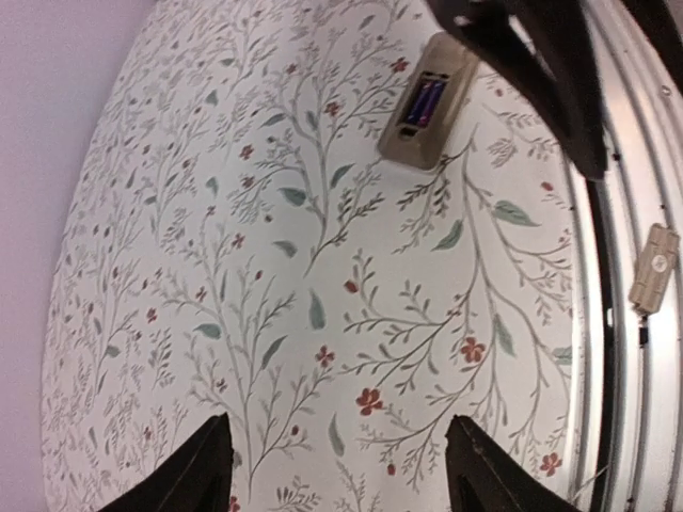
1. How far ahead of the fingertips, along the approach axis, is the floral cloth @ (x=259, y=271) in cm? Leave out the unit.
20.0
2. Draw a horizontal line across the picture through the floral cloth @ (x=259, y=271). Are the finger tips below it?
yes
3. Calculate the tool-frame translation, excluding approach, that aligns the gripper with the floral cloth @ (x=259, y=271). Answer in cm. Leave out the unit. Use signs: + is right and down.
(-6.7, 5.7)
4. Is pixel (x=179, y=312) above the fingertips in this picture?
yes
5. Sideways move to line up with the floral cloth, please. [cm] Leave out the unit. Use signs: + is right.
-6.7
